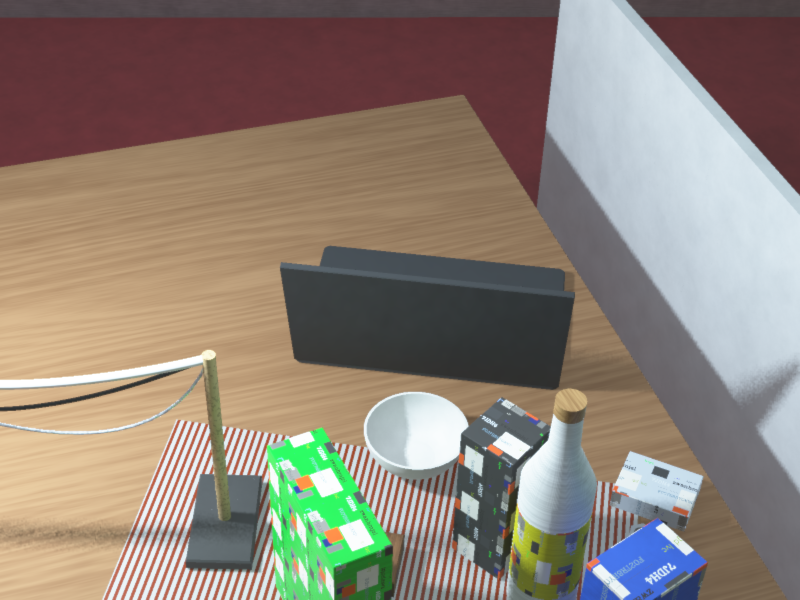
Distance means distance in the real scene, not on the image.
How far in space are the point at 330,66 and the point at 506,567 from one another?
256.8cm

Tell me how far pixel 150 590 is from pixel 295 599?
17.6 centimetres

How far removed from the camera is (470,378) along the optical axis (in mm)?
1680

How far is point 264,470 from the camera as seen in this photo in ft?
5.128

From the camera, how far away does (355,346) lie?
1.650 metres

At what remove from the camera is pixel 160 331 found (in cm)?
174.2

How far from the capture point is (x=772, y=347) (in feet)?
5.567

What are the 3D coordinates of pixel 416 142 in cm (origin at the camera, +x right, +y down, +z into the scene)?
(2.6, -24.8, 208.0)

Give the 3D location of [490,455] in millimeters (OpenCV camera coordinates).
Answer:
(92, 158, 1343)

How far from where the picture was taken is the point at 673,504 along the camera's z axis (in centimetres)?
150.3

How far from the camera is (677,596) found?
1262 millimetres

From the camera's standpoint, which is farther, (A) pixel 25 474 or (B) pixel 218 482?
(A) pixel 25 474

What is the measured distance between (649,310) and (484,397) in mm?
474

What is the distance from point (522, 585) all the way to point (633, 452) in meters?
0.257

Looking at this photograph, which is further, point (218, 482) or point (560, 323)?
point (560, 323)

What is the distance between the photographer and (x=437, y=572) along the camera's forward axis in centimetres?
145.8

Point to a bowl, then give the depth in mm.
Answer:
(415, 434), 1604 mm
